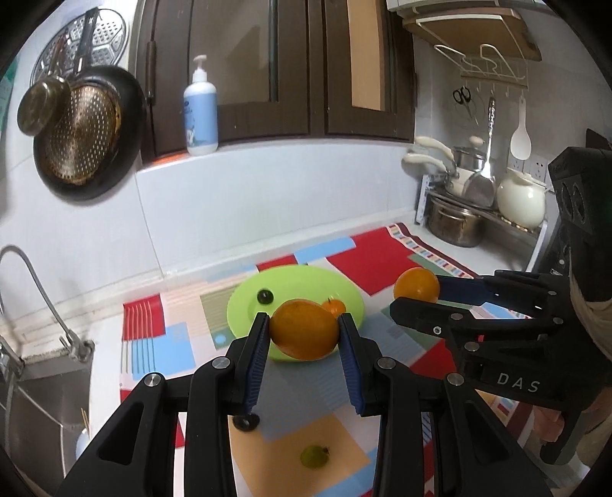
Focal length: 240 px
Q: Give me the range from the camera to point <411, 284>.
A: 14 centimeters
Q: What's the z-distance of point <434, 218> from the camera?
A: 60 centimeters
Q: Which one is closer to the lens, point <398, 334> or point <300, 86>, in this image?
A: point <398, 334>
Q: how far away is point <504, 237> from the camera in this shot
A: 57 centimeters
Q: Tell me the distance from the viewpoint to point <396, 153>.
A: 54 centimeters
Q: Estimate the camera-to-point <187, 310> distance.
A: 38 centimeters
